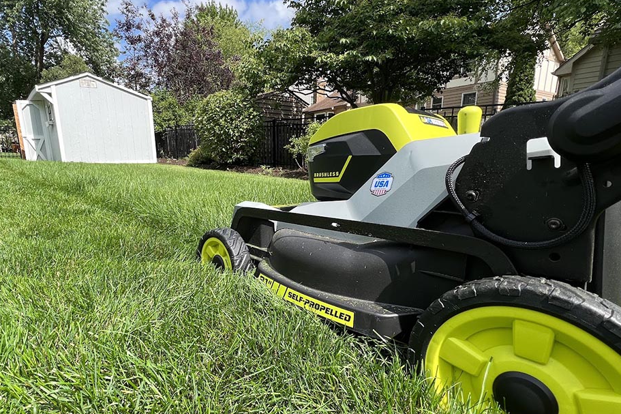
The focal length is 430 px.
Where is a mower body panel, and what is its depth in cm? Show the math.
Pixel: (364, 146)
Endpoints: (310, 174), (437, 115)
Span in the image = sqrt((437 - 310)^2 + (174 - 115)^2) = 140 px
Real span: about 19.3 cm
Depth = focal length * real span / span in the image = 430 * 19.3 / 140 = 59.3 cm
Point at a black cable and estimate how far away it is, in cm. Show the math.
Pixel: (524, 243)
Endpoints: (459, 209), (593, 216)
Span in the image = sqrt((593 - 459)^2 + (216 - 209)^2) = 134 px
Real span: about 13.1 cm
Depth = focal length * real span / span in the image = 430 * 13.1 / 134 = 42.0 cm
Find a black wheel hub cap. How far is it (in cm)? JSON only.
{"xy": [525, 398], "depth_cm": 41.9}
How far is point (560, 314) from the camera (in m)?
0.40
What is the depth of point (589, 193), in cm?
40.6
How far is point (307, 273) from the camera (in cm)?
55.9
